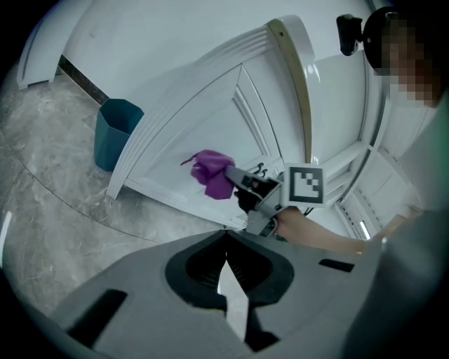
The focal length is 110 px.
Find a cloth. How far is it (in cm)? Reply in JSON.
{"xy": [208, 170], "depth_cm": 23.6}
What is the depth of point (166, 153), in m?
0.26
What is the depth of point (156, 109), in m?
0.17
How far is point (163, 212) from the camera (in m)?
0.56
